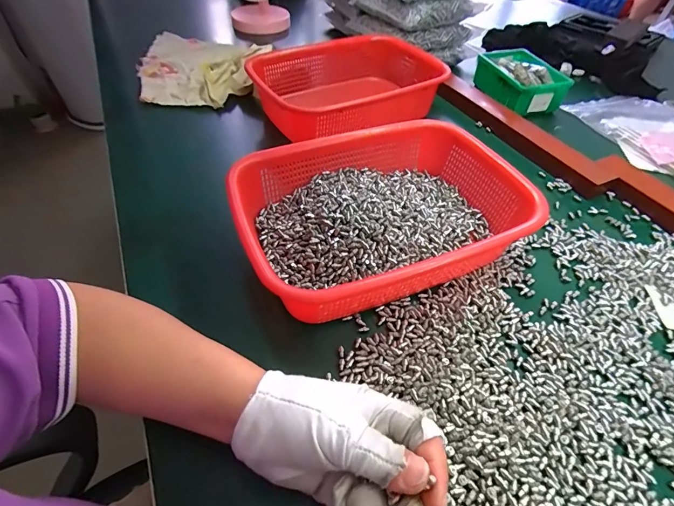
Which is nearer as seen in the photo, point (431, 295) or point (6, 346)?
point (6, 346)

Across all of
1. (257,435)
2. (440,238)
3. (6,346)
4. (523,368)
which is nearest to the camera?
(257,435)

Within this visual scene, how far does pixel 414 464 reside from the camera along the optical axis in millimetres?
185

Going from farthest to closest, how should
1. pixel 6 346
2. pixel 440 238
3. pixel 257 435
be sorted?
pixel 440 238, pixel 6 346, pixel 257 435

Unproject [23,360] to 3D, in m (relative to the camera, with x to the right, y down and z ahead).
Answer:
(-0.200, 0.069, 0.228)

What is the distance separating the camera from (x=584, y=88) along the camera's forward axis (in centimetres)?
72.6

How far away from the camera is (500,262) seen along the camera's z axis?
1.258 feet

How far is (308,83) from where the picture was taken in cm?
64.7

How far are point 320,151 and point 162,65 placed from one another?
475 millimetres

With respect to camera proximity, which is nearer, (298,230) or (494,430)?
(494,430)

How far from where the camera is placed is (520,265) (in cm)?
38.3

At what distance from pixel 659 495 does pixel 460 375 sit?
0.480 feet

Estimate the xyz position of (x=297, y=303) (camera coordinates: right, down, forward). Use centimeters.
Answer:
(-3.0, 3.8, 27.2)

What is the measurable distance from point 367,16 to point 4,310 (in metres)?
0.759

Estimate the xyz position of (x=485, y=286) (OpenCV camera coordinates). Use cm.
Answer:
(14.9, 3.4, 35.8)

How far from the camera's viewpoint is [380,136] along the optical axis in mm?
430

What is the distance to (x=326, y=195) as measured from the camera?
386 mm

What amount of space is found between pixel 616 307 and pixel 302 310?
0.305 meters

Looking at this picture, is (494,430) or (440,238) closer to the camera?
(494,430)

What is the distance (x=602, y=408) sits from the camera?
11.13 inches

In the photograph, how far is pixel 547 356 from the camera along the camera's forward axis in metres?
0.311

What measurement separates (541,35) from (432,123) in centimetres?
54.1

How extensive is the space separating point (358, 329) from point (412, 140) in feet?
0.829
